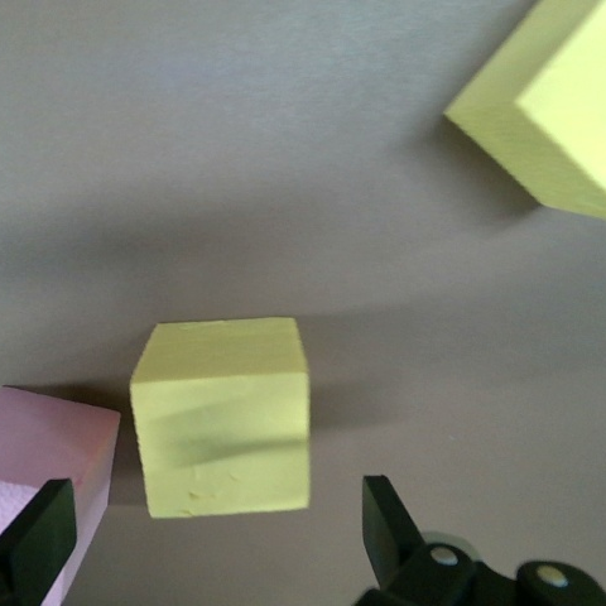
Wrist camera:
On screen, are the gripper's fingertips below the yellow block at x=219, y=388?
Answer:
Yes.
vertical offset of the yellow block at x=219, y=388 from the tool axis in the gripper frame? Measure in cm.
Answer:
You'd move 3.0 cm up.
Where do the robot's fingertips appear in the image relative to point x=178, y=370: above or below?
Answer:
The robot's fingertips appear below point x=178, y=370 in the image.
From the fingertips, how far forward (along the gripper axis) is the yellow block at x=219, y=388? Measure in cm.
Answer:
Around 0.9 cm forward.
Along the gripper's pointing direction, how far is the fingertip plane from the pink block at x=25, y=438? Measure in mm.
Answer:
The pink block at x=25, y=438: 42 mm.
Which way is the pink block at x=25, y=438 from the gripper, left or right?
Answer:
From what I can see, left.
